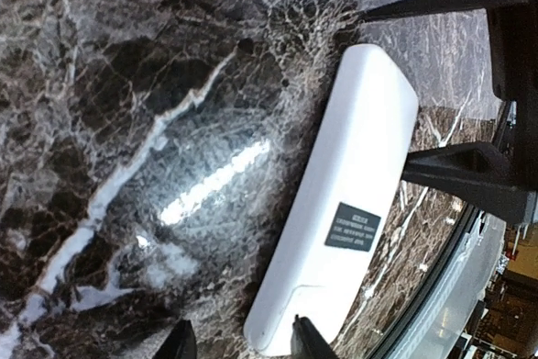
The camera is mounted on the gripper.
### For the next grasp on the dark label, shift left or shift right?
Right.

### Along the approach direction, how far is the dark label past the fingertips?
About 1.4 inches.

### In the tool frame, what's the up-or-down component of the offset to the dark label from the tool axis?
Up by 0.6 inches.

